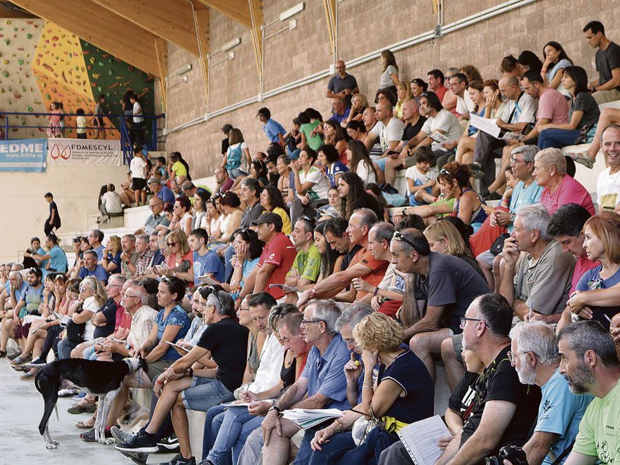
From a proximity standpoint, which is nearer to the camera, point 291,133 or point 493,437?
point 493,437

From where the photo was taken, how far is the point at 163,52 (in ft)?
70.8

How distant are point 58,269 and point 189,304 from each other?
7425mm

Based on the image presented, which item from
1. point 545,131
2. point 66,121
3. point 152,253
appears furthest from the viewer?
point 66,121

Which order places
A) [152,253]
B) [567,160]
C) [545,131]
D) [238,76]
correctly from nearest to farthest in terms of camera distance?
[567,160]
[545,131]
[152,253]
[238,76]

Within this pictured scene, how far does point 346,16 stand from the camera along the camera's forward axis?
13536 millimetres

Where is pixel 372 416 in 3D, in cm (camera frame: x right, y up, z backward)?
(29, -85, -413)

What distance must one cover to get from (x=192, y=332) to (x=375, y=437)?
10.1ft

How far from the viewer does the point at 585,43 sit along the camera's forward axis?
29.1 feet

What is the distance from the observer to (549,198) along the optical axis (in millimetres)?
5133

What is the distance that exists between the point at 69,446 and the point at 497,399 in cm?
427

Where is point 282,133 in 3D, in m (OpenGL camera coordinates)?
(-0.41, 1.46, -13.11)

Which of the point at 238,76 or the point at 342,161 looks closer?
the point at 342,161

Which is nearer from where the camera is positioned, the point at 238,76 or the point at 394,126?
the point at 394,126

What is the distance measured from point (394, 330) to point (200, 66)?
1604cm

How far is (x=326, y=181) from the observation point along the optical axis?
29.4ft

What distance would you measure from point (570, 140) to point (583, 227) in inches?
114

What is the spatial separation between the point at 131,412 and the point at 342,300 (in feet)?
8.39

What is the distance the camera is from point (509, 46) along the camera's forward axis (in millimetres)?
10001

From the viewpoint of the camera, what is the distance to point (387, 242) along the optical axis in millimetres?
5188

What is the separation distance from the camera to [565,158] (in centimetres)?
532

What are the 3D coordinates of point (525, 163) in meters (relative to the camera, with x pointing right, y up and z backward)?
(1.35, 0.43, -5.53)

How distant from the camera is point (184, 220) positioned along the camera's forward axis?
11.7 metres
